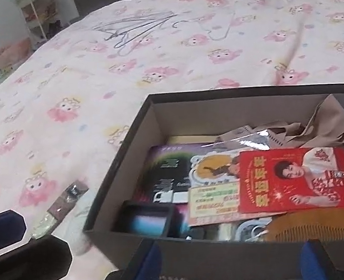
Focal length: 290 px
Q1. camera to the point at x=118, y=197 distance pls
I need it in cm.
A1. 34

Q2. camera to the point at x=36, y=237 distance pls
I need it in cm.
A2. 42

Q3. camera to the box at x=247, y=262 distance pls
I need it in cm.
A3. 24

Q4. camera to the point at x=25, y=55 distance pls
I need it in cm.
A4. 209

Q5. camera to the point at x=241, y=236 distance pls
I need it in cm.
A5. 28

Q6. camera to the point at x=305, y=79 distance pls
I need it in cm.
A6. 53

